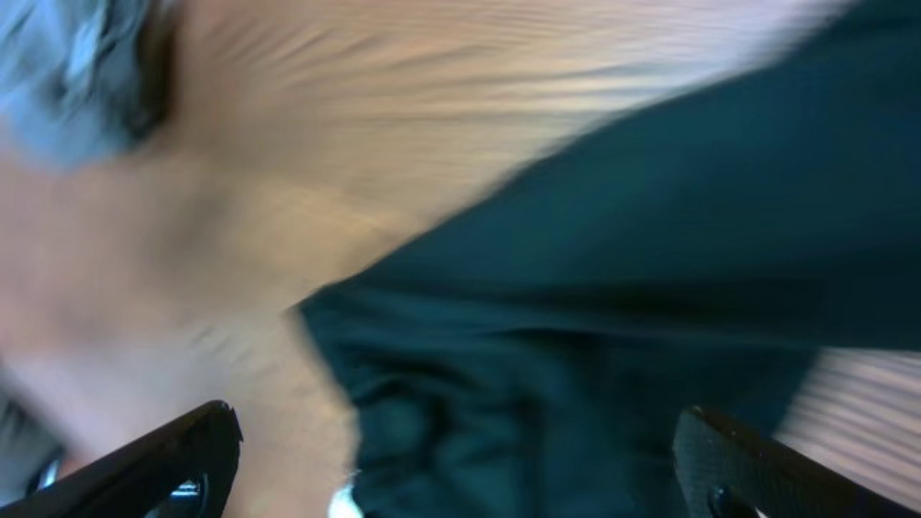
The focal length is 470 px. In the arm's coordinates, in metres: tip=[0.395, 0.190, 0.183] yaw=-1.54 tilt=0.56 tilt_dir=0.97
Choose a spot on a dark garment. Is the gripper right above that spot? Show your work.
Dark garment: pixel (695, 251)
Going straight down, the gripper lands at: (609, 286)
Error right in the picture ~ 0.043 m
Error up in the picture ~ 0.023 m
Picture right, in the arm's axes = (cos(yaw), sin(yaw)) = (cos(-1.54), sin(-1.54)) = (0.031, -1.000)
Picture up, in the arm's axes = (-sin(yaw), cos(yaw)) = (1.000, 0.031)
Move = error right * picture right + error up * picture up = 0.043 * (0.031, -1.000) + 0.023 * (1.000, 0.031) = (0.024, -0.042) m
New position = tip + move = (0.395, 0.190) + (0.024, -0.042) = (0.419, 0.148) m
Distance to move = sqrt(0.024**2 + (-0.042)**2) = 0.048 m
Lined up (within 0.02 m)? 0.048 >= 0.02, so no
